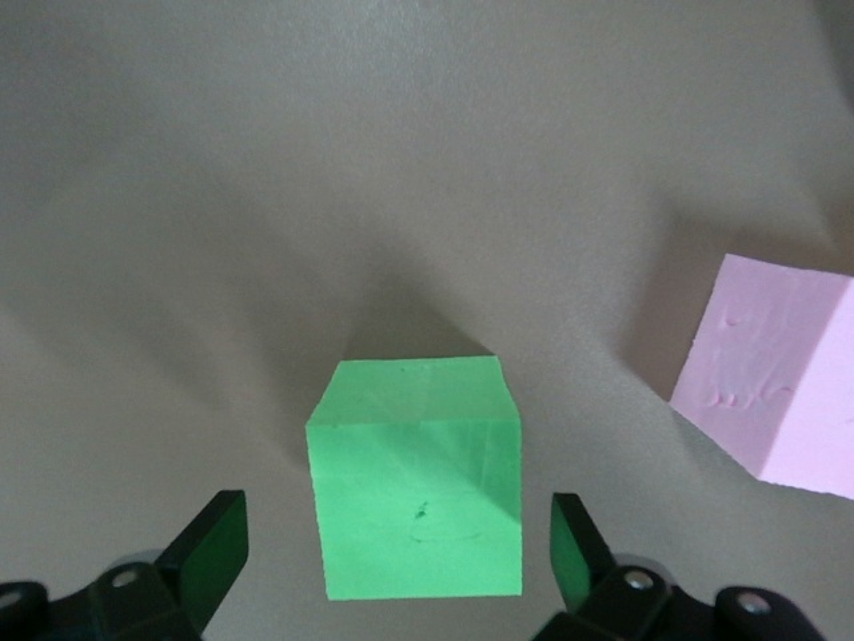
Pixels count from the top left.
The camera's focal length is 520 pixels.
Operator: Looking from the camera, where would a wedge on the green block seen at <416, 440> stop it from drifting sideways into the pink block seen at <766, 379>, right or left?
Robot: Right
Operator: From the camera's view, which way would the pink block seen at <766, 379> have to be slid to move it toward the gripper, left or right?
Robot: Left
